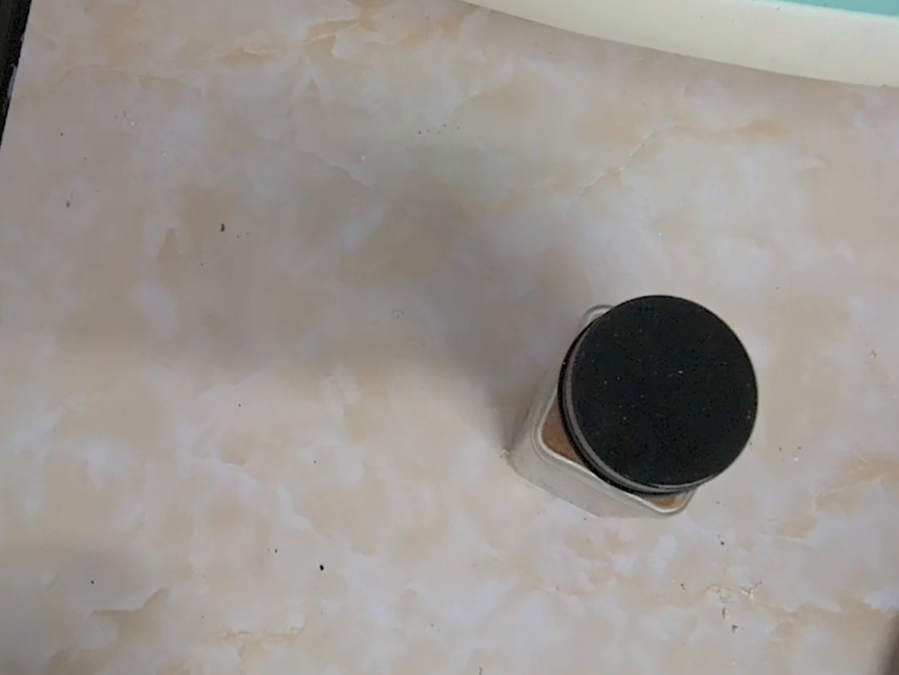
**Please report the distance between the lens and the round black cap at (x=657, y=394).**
Depth: 6.2 inches.

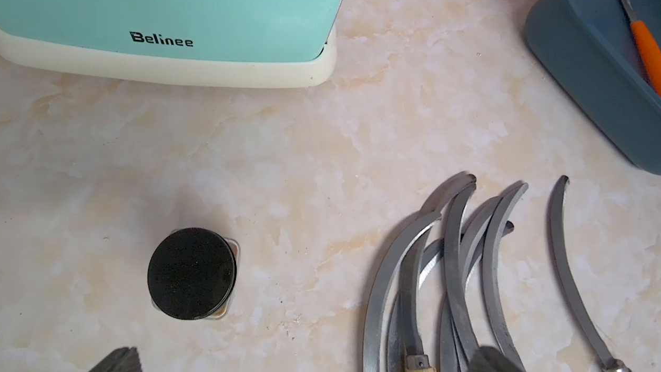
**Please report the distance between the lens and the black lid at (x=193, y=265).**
Depth: 6.9 inches.

